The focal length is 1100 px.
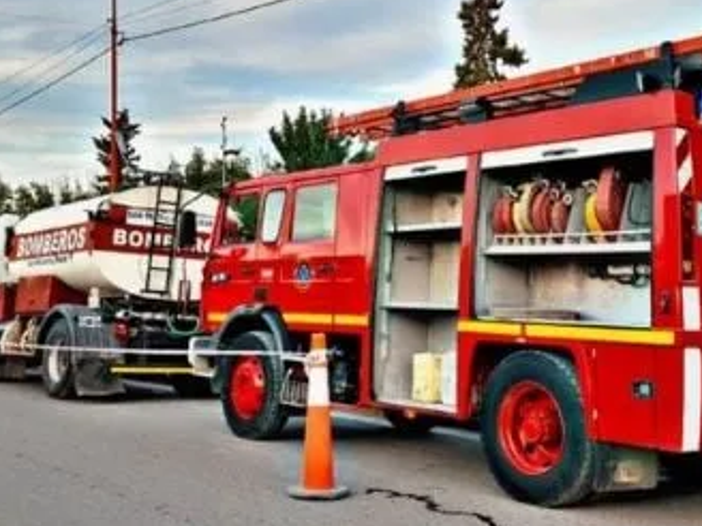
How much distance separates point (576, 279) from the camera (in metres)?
7.59

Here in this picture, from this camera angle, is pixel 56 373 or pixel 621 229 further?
pixel 56 373

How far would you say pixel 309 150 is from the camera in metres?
36.6

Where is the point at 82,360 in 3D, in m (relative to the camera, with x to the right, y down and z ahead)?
(-3.48, 1.26, 14.32)

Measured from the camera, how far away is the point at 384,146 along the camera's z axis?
868 centimetres

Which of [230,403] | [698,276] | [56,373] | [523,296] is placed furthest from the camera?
[56,373]

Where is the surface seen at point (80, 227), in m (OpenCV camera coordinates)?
(-3.65, -0.48, 14.84)

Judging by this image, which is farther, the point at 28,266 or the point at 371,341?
the point at 28,266

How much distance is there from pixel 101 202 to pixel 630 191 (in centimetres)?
947

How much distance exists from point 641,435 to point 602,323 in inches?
33.3

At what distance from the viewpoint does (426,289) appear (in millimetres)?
8843

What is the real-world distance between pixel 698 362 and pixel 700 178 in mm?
1081

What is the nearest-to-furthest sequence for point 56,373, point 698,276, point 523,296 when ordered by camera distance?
point 698,276, point 523,296, point 56,373

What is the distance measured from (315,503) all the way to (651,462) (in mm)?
2176

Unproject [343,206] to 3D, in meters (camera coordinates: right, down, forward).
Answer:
(-0.06, -0.48, 9.18)

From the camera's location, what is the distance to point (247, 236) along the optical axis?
10.7 m

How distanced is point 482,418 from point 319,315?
7.57 ft

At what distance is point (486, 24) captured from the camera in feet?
170

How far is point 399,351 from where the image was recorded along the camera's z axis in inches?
343

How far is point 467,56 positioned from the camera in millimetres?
51426

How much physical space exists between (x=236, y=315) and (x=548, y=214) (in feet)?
12.9

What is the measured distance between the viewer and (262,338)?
32.7 feet

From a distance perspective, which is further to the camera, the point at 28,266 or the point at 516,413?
the point at 28,266
